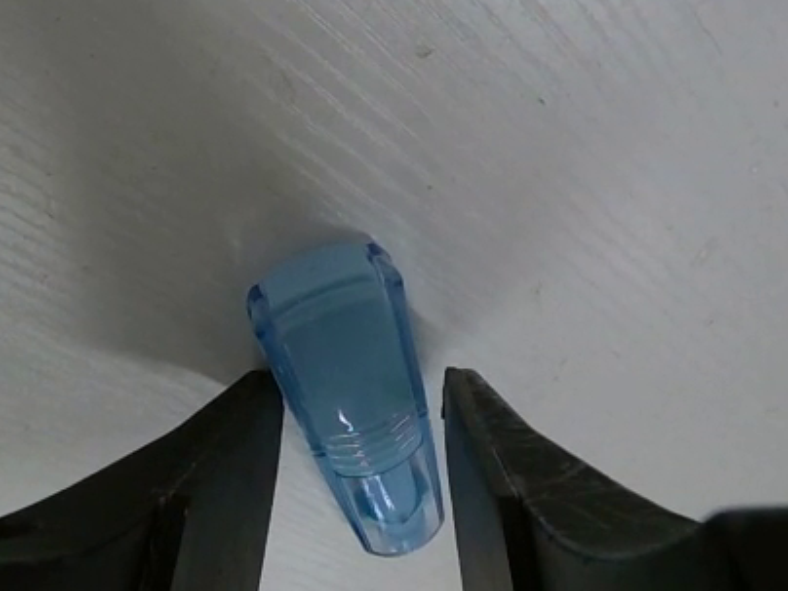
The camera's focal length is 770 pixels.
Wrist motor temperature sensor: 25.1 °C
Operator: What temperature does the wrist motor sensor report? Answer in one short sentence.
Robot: The wrist motor sensor reports 25.1 °C.
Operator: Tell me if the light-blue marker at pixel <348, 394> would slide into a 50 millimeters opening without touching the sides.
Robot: yes
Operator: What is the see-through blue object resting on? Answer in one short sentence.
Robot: It is resting on a whitish surface.
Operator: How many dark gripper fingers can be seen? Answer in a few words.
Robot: Two gripper fingers.
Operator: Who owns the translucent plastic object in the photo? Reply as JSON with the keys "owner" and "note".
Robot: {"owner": null, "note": "The photo can't show who owns it."}
